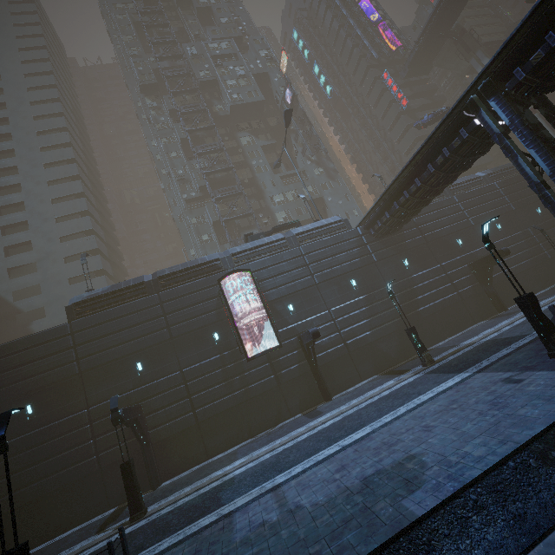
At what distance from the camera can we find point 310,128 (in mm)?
46375

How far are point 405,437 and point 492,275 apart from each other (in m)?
24.1

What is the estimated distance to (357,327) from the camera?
22.3 m

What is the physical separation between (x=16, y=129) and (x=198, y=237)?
30.6 meters

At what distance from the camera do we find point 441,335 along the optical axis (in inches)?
923

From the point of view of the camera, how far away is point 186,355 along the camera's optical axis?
19.9 metres

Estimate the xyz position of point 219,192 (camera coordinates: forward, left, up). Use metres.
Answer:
(41.38, 8.60, 12.74)

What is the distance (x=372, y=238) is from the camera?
83.6 feet

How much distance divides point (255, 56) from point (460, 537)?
63722 mm

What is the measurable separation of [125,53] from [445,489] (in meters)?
73.0

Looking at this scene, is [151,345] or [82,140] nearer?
[151,345]

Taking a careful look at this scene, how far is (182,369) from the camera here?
19734 mm

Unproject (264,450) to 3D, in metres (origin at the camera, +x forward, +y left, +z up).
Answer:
(14.65, 0.66, -9.13)

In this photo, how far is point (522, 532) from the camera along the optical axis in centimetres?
537

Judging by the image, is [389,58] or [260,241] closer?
[260,241]

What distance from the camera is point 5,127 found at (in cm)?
3953

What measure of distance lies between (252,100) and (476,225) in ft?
122

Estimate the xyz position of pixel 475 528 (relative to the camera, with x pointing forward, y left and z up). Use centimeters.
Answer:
(557, -397, -504)

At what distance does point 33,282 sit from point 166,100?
3266 cm

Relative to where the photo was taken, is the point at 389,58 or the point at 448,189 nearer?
the point at 448,189

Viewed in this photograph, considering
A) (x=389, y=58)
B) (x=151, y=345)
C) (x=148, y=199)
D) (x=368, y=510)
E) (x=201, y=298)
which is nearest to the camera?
(x=368, y=510)

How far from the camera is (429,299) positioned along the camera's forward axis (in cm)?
2420

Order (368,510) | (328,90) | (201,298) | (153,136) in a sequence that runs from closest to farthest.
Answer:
(368,510), (201,298), (153,136), (328,90)
